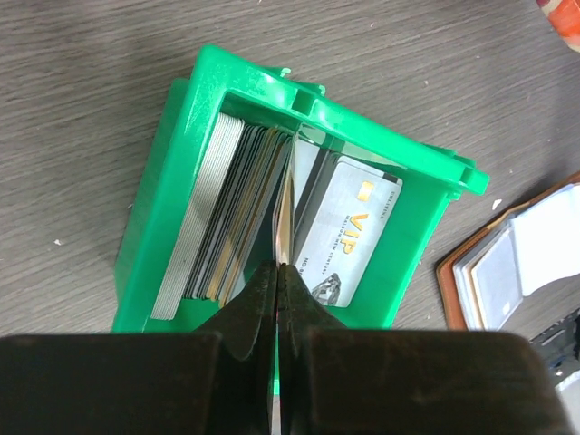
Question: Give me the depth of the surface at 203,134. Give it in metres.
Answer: Its depth is about 0.117 m.

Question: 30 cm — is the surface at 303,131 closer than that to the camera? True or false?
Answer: True

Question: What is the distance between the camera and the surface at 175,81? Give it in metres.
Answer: Estimated at 0.174 m.

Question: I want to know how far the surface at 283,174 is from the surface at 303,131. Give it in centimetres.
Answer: Estimated: 2.0 cm.

